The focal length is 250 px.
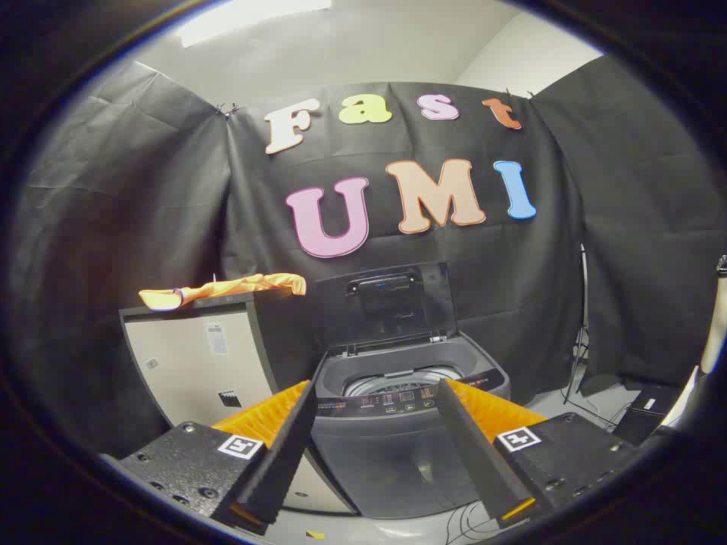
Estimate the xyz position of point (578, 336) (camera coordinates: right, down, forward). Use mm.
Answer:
(1075, 357, 856)

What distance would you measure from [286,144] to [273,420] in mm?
1056

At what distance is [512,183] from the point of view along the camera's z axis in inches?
33.47

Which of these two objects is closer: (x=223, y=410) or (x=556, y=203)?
(x=223, y=410)

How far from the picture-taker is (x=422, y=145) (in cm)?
85.3

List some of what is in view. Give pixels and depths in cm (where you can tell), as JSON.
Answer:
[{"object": "thin stand", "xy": [581, 332], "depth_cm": 83.7}, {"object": "dark box", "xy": [650, 419]}, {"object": "grey top-loading washing machine", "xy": [394, 425]}, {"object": "pale cabinet", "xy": [205, 362], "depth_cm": 34.8}, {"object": "metal drum", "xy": [403, 380]}]

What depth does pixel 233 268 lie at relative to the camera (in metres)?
0.826

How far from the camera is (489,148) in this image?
33.46 inches

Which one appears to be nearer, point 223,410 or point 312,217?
point 223,410

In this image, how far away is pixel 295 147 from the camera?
0.859m

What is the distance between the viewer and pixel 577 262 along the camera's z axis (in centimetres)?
84.4

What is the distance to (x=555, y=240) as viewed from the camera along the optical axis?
2.740 feet

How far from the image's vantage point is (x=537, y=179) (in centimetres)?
84.4

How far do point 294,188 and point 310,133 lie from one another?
295 millimetres

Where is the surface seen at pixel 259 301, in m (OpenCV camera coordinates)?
(-0.164, 0.051, 0.365)

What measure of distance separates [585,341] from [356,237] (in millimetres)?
1297

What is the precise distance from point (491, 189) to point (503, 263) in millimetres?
344
